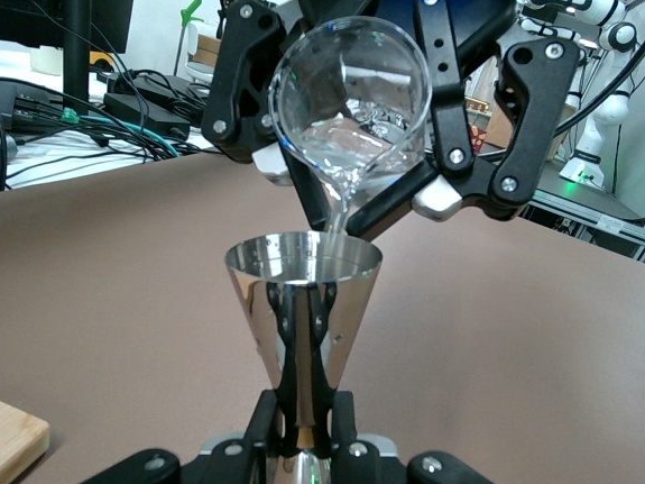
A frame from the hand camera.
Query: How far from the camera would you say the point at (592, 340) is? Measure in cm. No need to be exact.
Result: 57
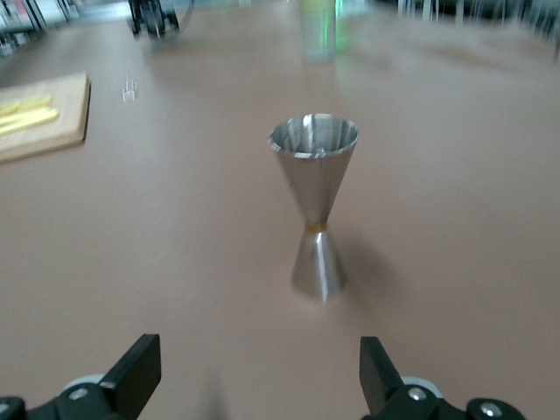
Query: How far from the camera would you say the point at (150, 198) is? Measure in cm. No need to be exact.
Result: 35
